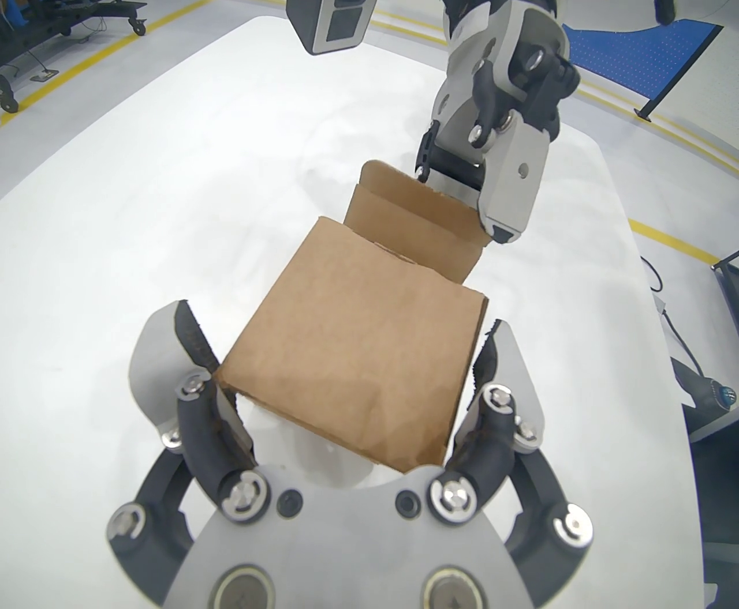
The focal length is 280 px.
- the spot at pixel 176,542/the spot at pixel 312,13 farther from lens: The spot at pixel 312,13.
- extra camera distance the spot at pixel 312,113 compared to the spot at pixel 266,433: 15.1 centimeters.
- which farther the spot at pixel 413,27 or the spot at pixel 183,262: The spot at pixel 413,27.
- depth reading for the spot at pixel 346,358: 9.7 centimeters.
- 3D distance between the spot at pixel 413,27 and the spot at pixel 312,113: 273.0 centimeters.
